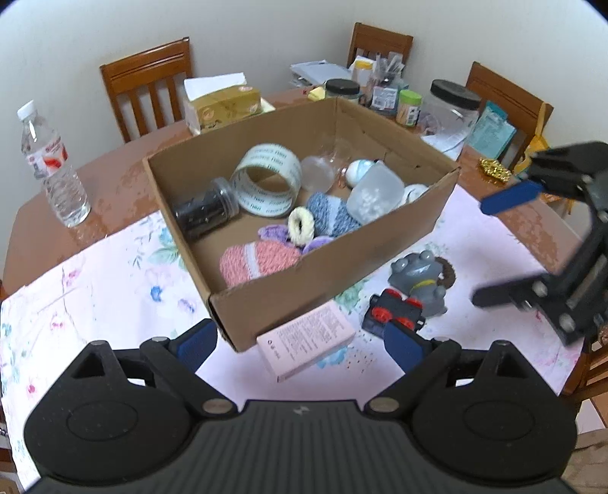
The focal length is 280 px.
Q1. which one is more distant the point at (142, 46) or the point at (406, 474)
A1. point at (142, 46)

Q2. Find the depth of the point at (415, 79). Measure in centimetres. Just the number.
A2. 109.0

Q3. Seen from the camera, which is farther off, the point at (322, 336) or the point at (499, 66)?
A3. point at (499, 66)

